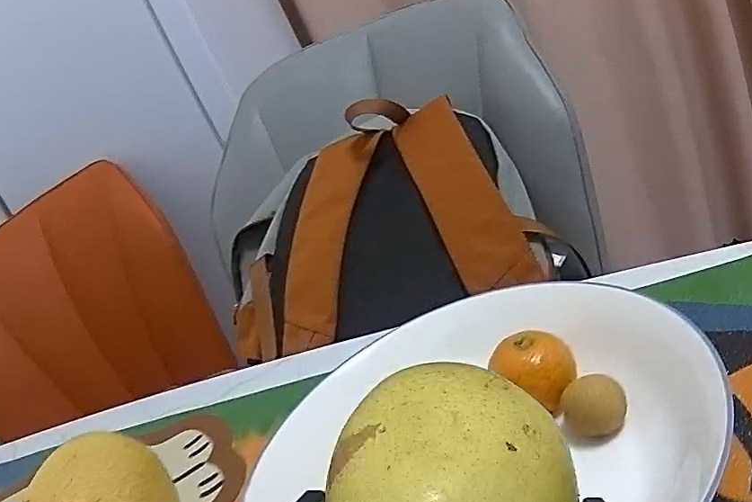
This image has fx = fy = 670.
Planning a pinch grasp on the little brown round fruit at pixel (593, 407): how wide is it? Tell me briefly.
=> Best guess: 2.9 centimetres.
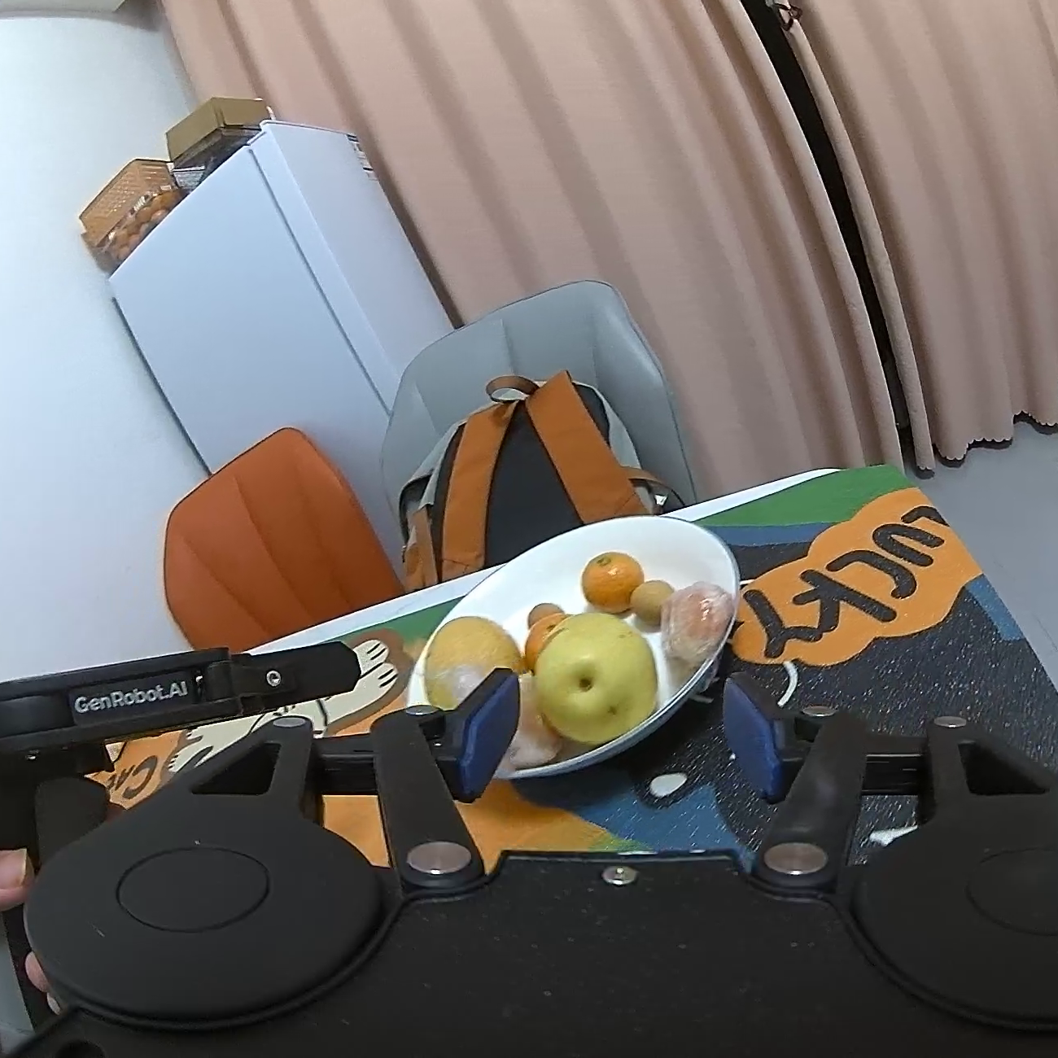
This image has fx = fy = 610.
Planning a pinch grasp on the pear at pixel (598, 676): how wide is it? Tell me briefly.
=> Best guess: 5.6 centimetres.
